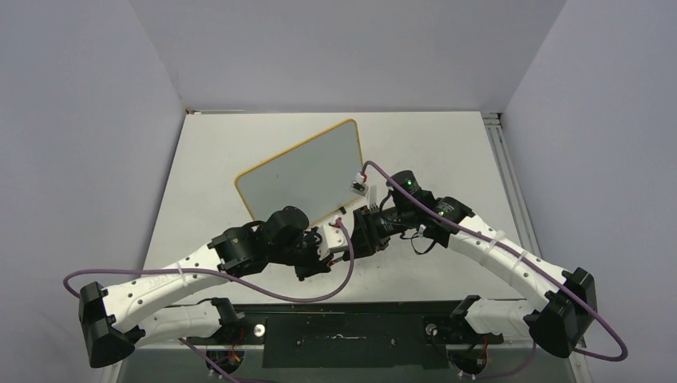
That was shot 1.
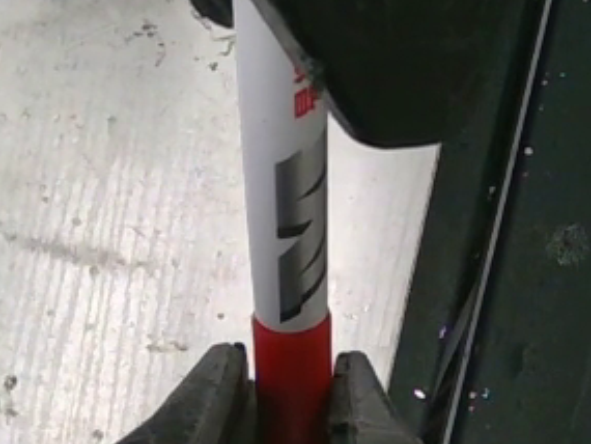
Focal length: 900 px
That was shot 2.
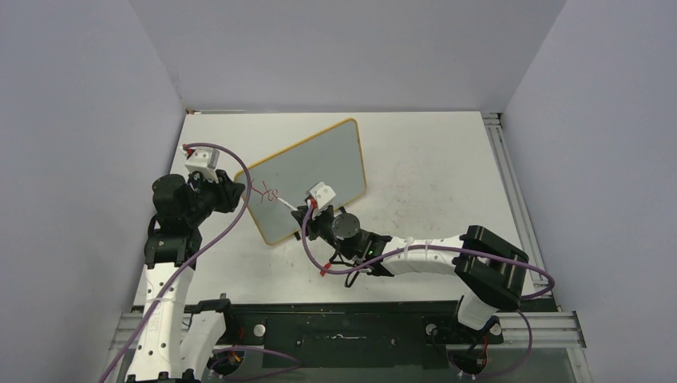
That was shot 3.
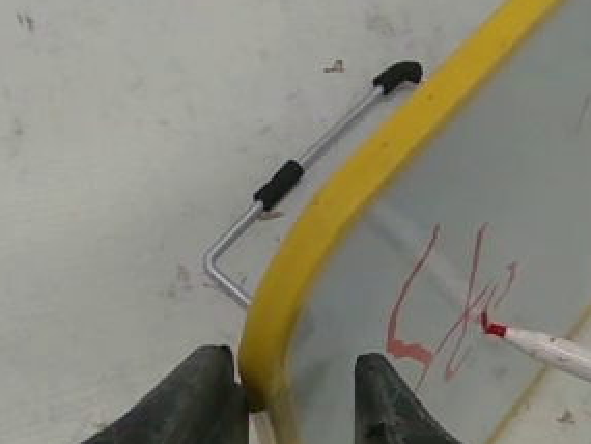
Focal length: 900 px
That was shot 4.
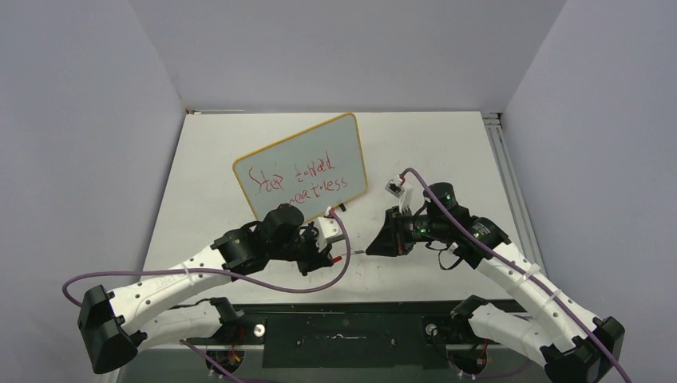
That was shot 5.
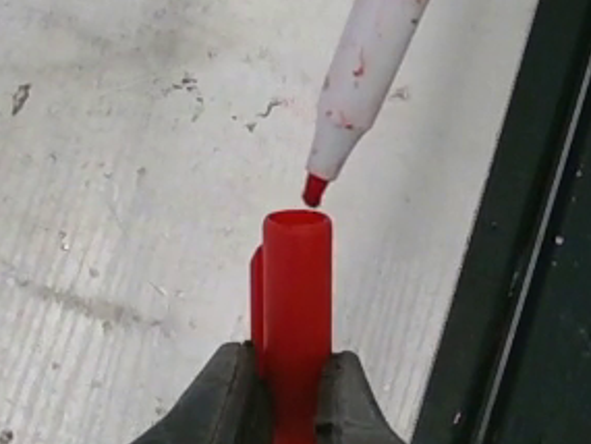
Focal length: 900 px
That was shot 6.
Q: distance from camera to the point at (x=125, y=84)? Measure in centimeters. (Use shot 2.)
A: 31.1cm
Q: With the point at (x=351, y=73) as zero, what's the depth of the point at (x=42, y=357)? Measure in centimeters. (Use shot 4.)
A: -8.2cm
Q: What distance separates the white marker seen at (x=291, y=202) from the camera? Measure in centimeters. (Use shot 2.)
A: 10.8cm
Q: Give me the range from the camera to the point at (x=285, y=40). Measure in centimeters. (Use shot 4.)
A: 46.9cm
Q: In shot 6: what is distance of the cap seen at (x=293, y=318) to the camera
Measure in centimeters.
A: 13.9cm
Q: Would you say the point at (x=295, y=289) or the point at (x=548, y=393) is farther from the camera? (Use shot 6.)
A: the point at (x=548, y=393)
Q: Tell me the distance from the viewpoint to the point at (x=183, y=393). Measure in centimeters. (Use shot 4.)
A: 11.6cm
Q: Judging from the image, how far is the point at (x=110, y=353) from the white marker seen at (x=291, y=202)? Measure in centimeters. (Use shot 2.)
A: 21.6cm
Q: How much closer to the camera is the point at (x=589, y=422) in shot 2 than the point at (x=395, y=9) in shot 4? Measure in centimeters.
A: 17.7cm
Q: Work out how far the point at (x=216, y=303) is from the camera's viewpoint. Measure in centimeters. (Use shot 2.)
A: 31.0cm
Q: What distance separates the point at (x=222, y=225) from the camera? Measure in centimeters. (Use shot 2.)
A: 31.1cm
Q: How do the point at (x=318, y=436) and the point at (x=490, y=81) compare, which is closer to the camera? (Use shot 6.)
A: the point at (x=318, y=436)
